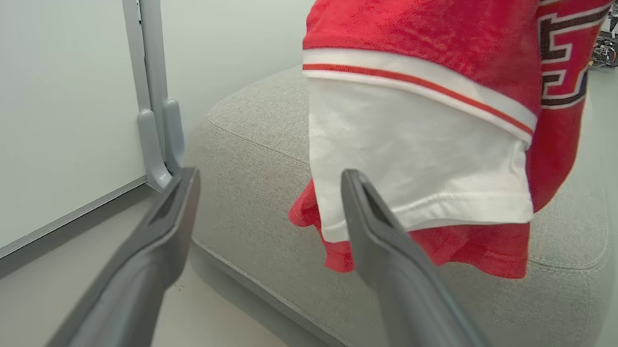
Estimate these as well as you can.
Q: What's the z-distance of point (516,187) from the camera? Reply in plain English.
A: The camera is separated from point (516,187) by 22.8 centimeters.
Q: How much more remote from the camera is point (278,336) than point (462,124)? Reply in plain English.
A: Along the depth axis, point (278,336) lies beyond point (462,124) by 38.2 centimeters.
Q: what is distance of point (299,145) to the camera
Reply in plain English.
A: In this image, the depth of point (299,145) is roughly 45.9 centimeters.
